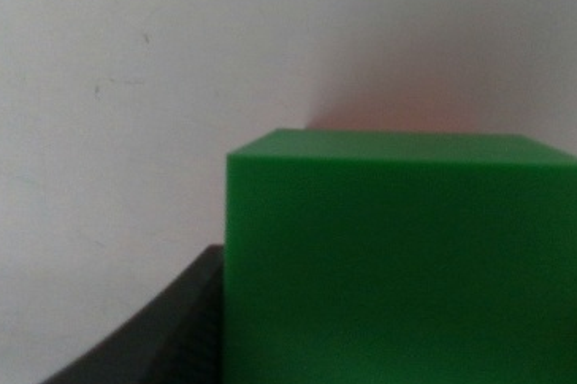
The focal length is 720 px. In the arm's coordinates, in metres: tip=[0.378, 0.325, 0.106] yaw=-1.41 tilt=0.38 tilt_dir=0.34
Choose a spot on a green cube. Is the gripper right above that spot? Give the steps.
Green cube: at (409, 235)
Spot straight below the gripper: (398, 299)
Offset right in the image ≈ 0.002 m
Offset up in the image ≈ 0.013 m
Image right, in the arm's axes = (cos(yaw), sin(yaw)) = (cos(-1.41), sin(-1.41)) = (0.160, -0.987)
Image up, in the arm's axes = (-sin(yaw), cos(yaw)) = (0.987, 0.160)
Move = offset right × image right + offset up × image up = 0.002 × (0.160, -0.987) + 0.013 × (0.987, 0.160) = (0.013, 0.000) m
Target = tip + move = (0.378, 0.325) + (0.013, 0.000) = (0.391, 0.325) m
Length of the move = √(0.013² + 0.000²) = 0.013 m
Lined up (within 0.02 m)? 0.013 < 0.02, so yes
